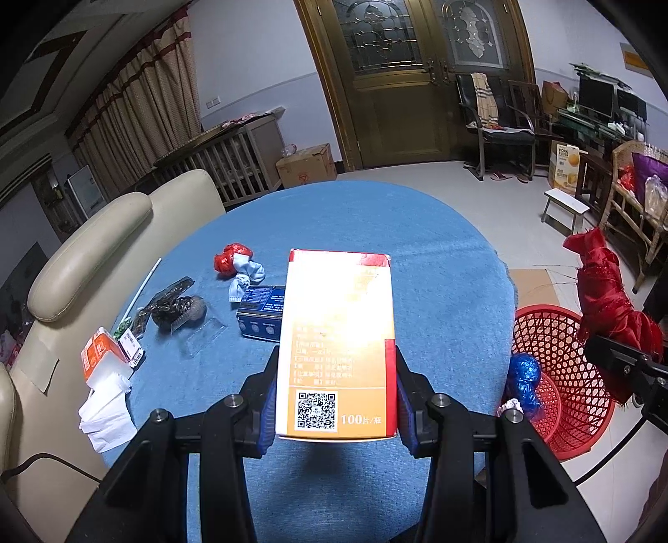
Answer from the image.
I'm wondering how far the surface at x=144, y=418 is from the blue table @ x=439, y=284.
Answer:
47.0 cm
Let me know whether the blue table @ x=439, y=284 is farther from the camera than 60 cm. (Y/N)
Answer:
N
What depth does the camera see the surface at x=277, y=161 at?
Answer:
210.5 cm
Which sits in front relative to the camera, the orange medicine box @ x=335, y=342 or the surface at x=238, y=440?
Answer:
the surface at x=238, y=440
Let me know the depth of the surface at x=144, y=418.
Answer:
26.7 cm
